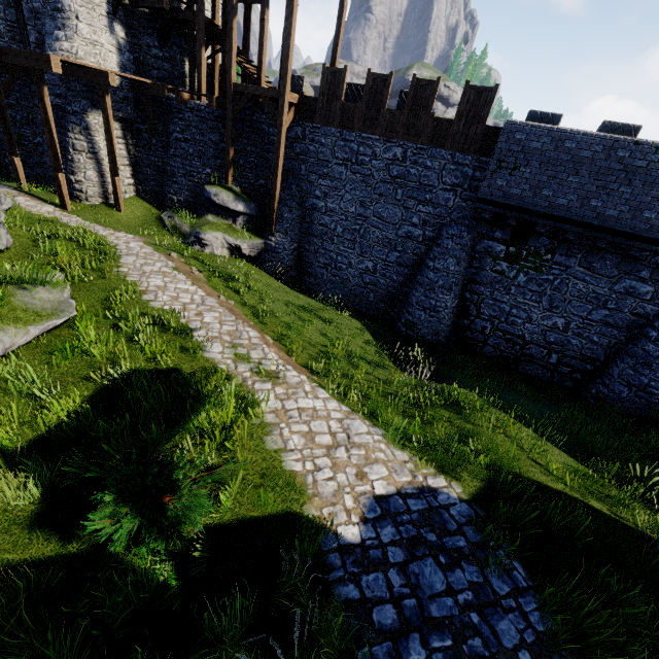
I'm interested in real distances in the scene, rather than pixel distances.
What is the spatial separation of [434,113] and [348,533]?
14254mm

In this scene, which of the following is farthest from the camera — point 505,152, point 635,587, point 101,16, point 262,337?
point 101,16

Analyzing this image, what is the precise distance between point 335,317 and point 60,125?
1712cm

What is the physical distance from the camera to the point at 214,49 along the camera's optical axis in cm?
1856

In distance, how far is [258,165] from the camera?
16922 mm

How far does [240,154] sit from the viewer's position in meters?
16.8

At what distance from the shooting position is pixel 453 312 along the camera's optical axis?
47.4ft

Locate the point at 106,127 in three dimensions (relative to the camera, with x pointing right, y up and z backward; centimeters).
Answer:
(-1042, 946, -1540)

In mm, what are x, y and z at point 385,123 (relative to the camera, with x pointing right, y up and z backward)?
(2322, 8542, -13633)

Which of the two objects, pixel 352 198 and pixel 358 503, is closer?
pixel 358 503

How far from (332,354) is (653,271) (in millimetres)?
11480

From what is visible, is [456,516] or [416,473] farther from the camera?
[416,473]

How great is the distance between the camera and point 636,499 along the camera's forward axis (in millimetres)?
6469

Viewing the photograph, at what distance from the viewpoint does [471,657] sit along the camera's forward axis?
3809mm

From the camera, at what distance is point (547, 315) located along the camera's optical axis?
1347cm

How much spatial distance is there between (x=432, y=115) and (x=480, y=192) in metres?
3.48

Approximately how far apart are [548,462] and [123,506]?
7678 millimetres

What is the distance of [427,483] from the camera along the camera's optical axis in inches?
231

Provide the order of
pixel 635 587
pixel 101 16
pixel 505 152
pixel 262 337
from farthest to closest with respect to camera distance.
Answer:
1. pixel 101 16
2. pixel 505 152
3. pixel 262 337
4. pixel 635 587

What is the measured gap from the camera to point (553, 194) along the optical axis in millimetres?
11578

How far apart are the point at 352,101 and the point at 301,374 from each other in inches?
642

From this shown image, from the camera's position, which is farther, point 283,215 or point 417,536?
point 283,215

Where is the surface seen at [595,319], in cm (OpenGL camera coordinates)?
(1029, 38, -1274)
